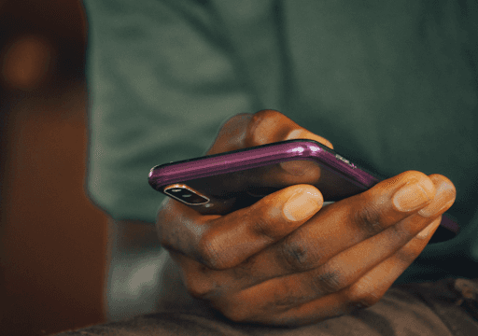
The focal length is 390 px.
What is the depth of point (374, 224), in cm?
17.1
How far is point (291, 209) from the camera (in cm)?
16.2
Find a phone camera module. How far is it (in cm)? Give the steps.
Pixel: (186, 195)
Endpoints: (164, 189), (208, 202)
Size in the image = sqrt((208 - 164)^2 + (202 - 189)^2) = 46 px
Actual size: about 2.1 cm
Distance = focal length * actual size / size in the image = 390 * 2.1 / 46 = 17.8 cm
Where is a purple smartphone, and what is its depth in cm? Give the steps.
Pixel: (260, 175)
Endpoints: (148, 178), (456, 226)
Size in the image = sqrt((456 - 148)^2 + (226 - 178)^2) = 312 px
Actual size: about 12.8 cm
Distance = focal length * actual size / size in the image = 390 * 12.8 / 312 = 16.0 cm
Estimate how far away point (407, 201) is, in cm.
16.0
